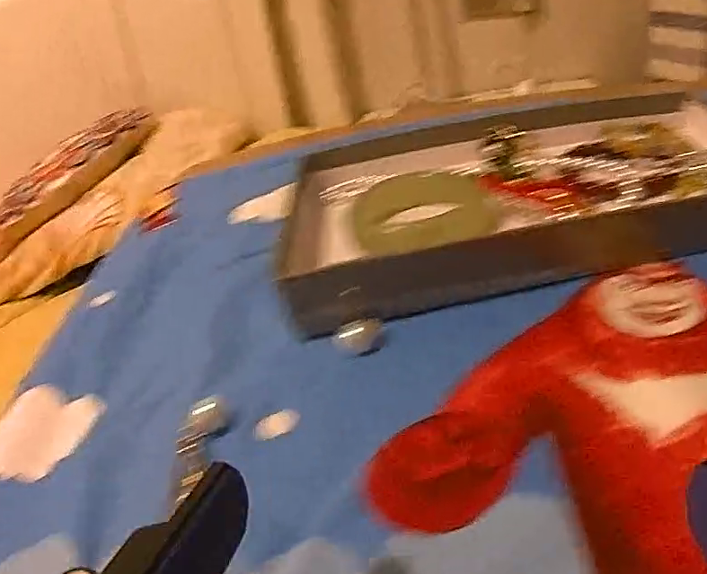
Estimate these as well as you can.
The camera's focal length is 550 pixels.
Comparing pixel (151, 326) with pixel (58, 475), the object at greater depth is pixel (151, 326).
From where the picture was taken, pixel (136, 114) is about 100.4 cm away.
Between pixel (667, 517) and pixel (503, 392), the one closer to the camera is pixel (667, 517).
The camera is separated from pixel (439, 482) by 16.4 cm.
Pixel (439, 482) lies at a distance from pixel (503, 392) of about 4.4 cm.
Pixel (310, 47) is at a depth of 105.7 cm.
